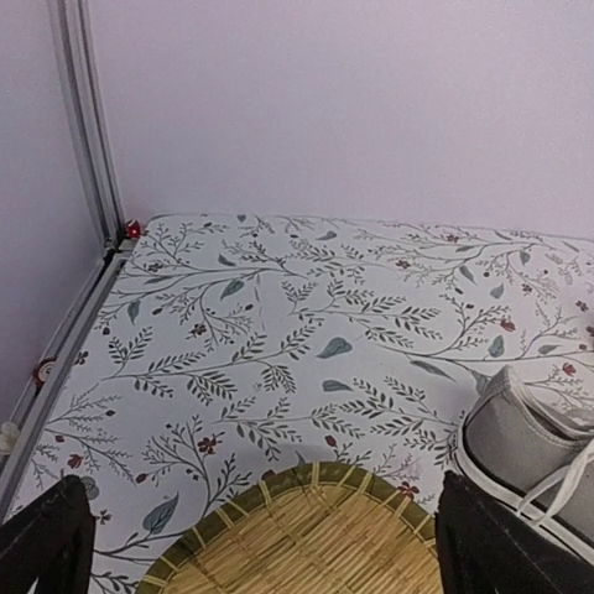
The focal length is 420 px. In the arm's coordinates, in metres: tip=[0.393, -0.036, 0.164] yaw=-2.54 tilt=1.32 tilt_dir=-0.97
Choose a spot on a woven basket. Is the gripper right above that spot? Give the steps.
Woven basket: pixel (323, 526)
Going straight down, the gripper lands: below the image
Error right in the image ≈ 0.033 m
Error up in the image ≈ 0.041 m
Image right, in the arm's axes = (cos(yaw), sin(yaw)) = (cos(-2.54), sin(-2.54)) = (-0.824, -0.566)
Image up, in the arm's axes = (-sin(yaw), cos(yaw)) = (0.566, -0.824)
Move = error right × image right + error up × image up = 0.033 × (-0.824, -0.566) + 0.041 × (0.566, -0.824) = (-0.004, -0.052) m
New position = tip + move = (0.393, -0.036) + (-0.004, -0.052) = (0.389, -0.088) m
Distance to move = √((-0.004)² + (-0.052)²) = 0.052 m
Lined up (within 0.02 m)? 0.052 ≥ 0.02, so no
